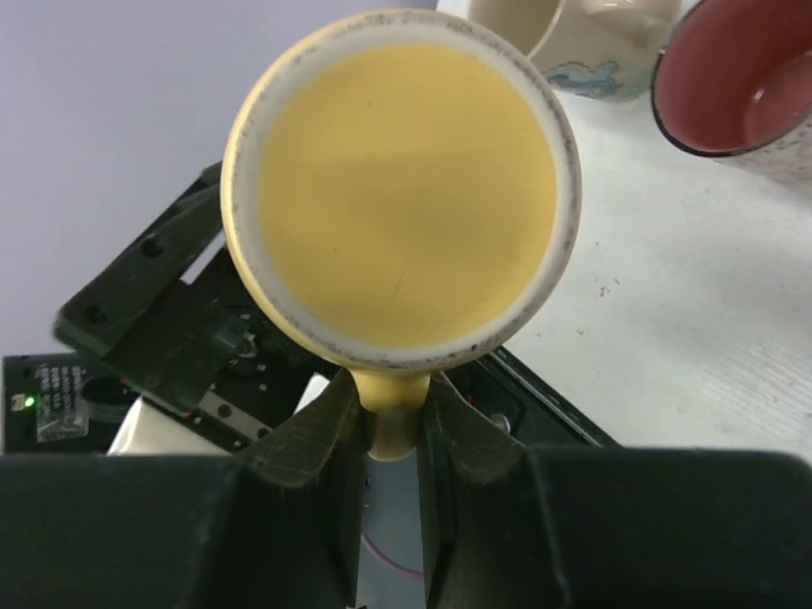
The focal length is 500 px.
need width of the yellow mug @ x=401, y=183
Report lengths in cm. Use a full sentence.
The width across the yellow mug @ x=401, y=183 works out to 6.2 cm.
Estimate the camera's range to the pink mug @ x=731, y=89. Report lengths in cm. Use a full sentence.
The depth of the pink mug @ x=731, y=89 is 30.9 cm.
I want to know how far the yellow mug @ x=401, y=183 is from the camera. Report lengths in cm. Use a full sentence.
Relative to the camera, the yellow mug @ x=401, y=183 sits at a depth of 8.4 cm.
